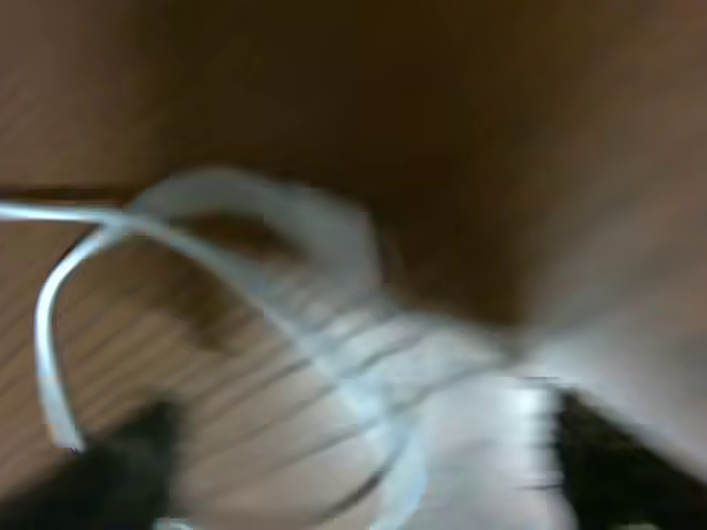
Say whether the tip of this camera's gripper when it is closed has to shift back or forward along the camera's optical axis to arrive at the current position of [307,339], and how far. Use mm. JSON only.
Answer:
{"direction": "forward", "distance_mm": 18}

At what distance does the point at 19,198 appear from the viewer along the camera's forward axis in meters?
0.110

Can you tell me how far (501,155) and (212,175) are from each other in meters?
0.060

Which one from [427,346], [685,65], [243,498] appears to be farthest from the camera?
[243,498]

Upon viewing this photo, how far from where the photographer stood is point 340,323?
4.37 inches

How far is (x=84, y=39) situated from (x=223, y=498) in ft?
0.388

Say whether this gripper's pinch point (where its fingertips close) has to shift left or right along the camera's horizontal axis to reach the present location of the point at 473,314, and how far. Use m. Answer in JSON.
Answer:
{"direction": "right", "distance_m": 0.027}

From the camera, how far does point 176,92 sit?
98 millimetres

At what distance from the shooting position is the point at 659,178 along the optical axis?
93 mm

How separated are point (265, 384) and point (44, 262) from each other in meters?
0.061

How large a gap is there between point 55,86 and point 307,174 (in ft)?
0.187

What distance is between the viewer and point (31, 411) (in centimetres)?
13.1

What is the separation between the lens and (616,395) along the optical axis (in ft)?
0.357

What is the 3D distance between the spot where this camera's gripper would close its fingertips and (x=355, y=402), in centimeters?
2.2

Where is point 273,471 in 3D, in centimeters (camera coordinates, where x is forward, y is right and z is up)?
(12.7, -2.1, -5.5)

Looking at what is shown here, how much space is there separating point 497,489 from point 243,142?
0.104 meters

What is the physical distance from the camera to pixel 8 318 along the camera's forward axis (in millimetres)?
122

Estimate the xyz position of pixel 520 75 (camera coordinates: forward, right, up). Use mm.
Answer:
(90, 32, 36)

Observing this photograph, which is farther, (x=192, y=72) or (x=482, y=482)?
(x=482, y=482)

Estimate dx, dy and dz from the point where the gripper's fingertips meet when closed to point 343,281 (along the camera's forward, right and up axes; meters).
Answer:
(0.013, -0.002, 0.031)

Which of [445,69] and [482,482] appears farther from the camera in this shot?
[482,482]

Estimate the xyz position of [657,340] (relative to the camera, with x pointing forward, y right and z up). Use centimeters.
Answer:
(10.3, 6.6, -1.7)

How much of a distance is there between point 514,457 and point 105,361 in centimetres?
10.6

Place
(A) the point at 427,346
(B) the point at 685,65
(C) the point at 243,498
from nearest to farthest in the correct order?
(B) the point at 685,65, (A) the point at 427,346, (C) the point at 243,498

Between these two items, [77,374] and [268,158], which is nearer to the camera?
[268,158]

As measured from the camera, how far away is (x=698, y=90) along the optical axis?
8.7 cm

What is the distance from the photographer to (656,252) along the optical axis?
0.097 meters
